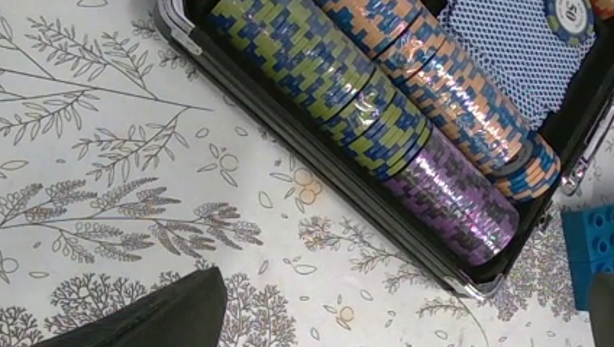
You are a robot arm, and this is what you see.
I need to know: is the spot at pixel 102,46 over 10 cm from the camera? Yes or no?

Yes.

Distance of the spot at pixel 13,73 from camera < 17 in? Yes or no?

Yes.

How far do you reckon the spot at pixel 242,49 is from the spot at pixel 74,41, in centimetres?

About 7.0 cm, straight-line.

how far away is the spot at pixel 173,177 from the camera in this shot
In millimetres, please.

I'd estimate 290 mm.

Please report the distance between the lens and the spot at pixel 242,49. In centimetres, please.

Around 27.4 cm.

